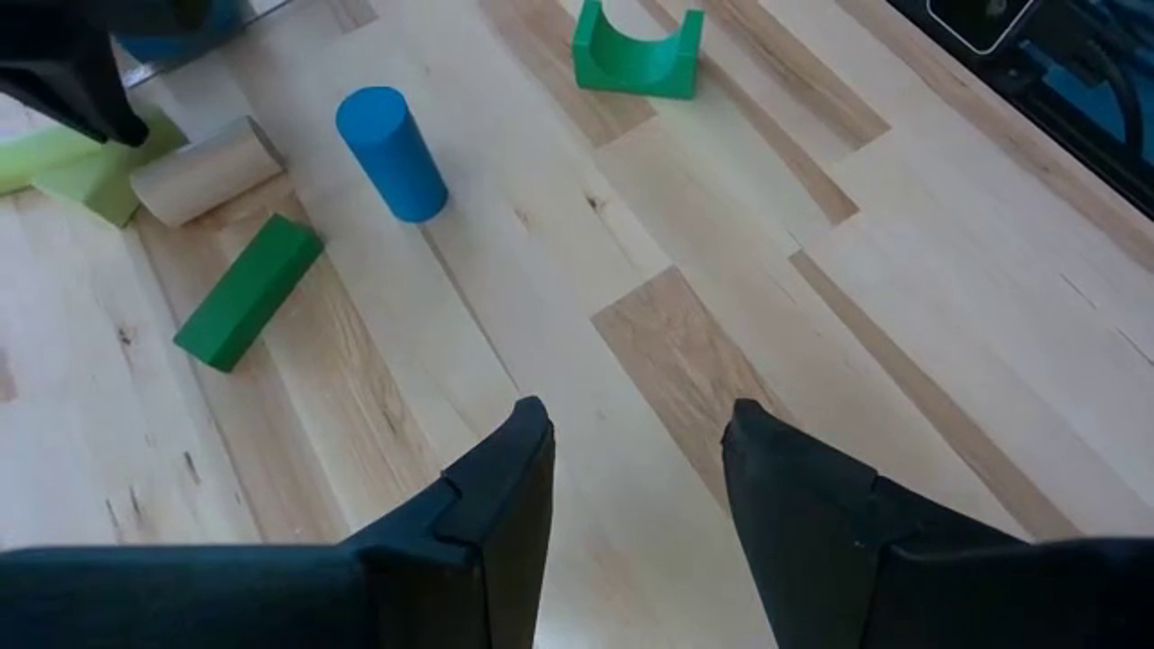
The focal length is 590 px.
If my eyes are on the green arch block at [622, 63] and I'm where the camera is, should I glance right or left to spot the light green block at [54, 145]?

left

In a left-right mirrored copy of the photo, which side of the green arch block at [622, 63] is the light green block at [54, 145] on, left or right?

right

